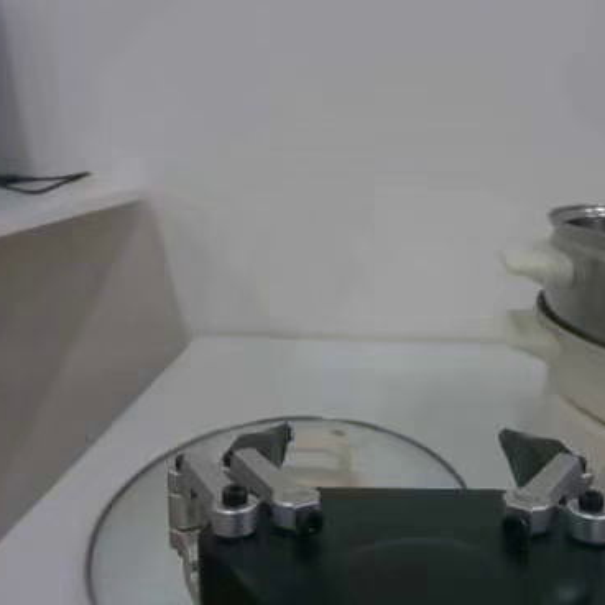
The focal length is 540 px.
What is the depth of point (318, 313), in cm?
76.4
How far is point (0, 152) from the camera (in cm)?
71.7
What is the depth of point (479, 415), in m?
0.570
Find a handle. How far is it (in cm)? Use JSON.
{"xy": [541, 263], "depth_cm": 39.0}
